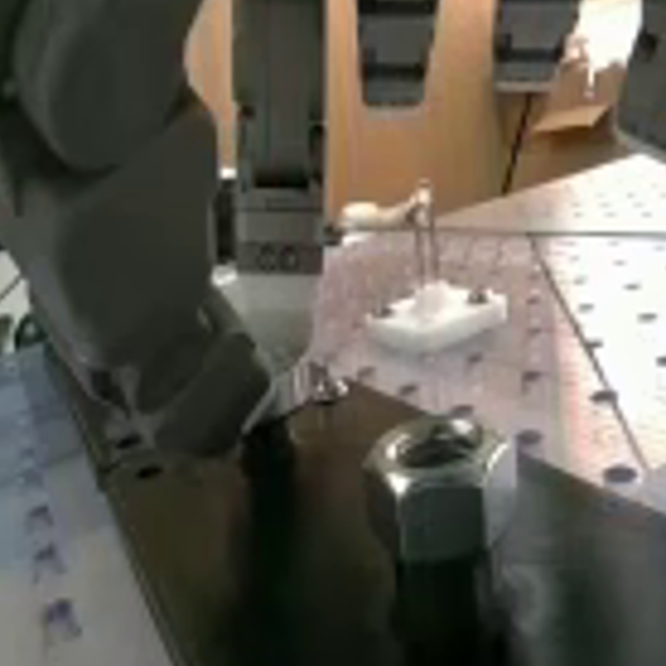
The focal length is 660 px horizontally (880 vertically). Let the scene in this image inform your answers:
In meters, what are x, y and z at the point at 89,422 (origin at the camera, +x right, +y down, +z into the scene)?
(-0.073, 0.020, 0.202)

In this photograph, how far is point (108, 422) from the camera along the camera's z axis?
0.650 feet

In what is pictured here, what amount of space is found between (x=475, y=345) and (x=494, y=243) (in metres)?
0.165

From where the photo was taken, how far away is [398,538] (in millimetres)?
85

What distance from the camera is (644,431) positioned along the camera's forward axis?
139mm

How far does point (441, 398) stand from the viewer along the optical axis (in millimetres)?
181

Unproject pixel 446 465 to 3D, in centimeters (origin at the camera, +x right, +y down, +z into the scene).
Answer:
(1.6, 1.4, 9.1)

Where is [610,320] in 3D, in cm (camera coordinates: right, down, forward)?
(8.9, -0.3, 20.7)

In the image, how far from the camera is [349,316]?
11.31 inches

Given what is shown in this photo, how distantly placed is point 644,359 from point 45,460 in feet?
0.585

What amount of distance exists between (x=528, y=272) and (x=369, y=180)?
2.807 metres

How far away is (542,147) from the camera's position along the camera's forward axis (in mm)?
3214

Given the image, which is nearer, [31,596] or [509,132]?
[31,596]

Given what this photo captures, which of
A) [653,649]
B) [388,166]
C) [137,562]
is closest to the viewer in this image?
[653,649]

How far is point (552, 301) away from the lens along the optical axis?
0.242m

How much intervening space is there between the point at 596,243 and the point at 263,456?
0.219 metres

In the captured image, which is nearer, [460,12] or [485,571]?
[485,571]

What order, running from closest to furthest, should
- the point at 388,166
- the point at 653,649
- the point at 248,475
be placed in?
the point at 653,649 → the point at 248,475 → the point at 388,166

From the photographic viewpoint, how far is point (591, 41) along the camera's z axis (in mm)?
3128

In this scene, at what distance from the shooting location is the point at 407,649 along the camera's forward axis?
8.8 centimetres

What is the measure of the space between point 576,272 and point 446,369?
101 millimetres
